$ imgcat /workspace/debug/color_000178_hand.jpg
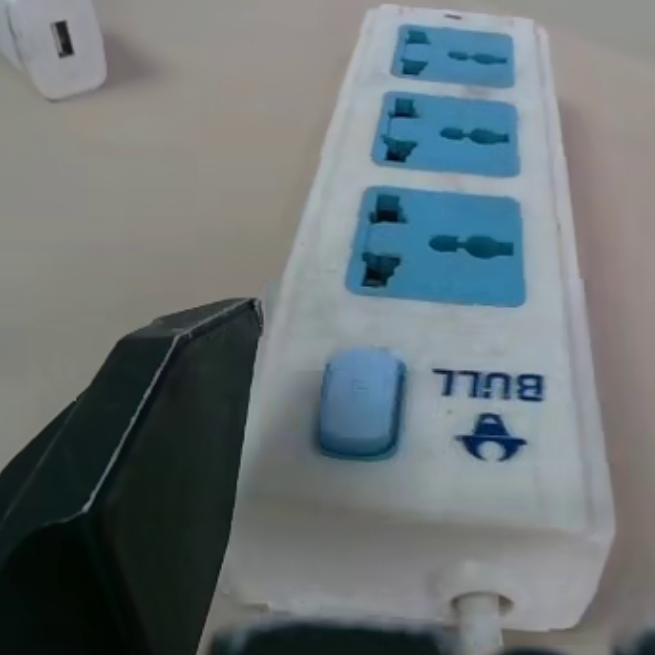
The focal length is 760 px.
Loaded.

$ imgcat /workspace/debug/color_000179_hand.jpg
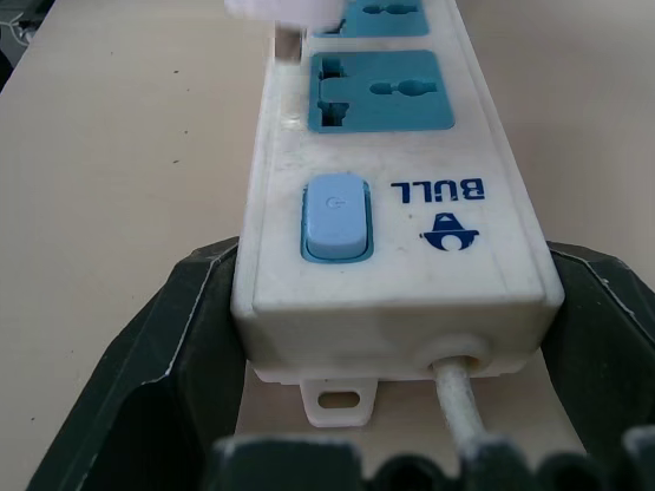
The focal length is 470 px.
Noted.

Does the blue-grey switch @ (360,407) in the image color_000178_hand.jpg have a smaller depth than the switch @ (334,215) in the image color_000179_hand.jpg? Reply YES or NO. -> NO
